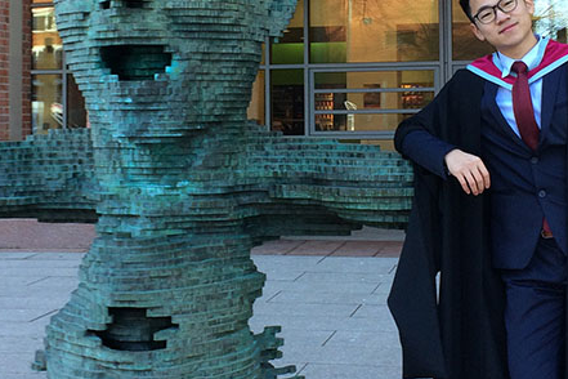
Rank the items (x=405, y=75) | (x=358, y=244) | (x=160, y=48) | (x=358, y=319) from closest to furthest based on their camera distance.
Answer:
(x=160, y=48), (x=358, y=319), (x=358, y=244), (x=405, y=75)

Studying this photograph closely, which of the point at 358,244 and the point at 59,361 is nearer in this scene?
the point at 59,361

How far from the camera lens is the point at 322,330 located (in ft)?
19.9

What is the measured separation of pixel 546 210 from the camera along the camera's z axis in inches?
109

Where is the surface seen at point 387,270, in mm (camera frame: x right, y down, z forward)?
(967, 755, 8679)

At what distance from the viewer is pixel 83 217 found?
117 inches

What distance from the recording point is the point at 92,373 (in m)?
2.61

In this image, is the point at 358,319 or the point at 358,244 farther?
the point at 358,244

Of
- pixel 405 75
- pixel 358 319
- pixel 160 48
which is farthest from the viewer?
pixel 405 75

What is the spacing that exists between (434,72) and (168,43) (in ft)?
34.1

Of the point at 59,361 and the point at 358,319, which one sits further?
the point at 358,319

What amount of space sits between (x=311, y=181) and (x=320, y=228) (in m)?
0.21

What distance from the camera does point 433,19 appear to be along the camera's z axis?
12.6 m

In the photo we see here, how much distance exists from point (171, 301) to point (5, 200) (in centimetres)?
63

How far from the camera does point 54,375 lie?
268 centimetres

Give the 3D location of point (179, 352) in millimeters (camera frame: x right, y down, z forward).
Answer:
(-297, 463, 2631)

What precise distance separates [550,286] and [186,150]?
1.17 metres

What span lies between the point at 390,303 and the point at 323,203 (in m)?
0.39

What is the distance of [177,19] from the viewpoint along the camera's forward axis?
8.43 ft

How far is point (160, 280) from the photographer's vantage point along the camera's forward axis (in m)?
2.65

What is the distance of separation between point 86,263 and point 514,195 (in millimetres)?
1316

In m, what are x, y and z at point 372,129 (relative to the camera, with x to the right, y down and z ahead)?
(1.24, -0.84, 12.90)

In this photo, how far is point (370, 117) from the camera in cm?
1290
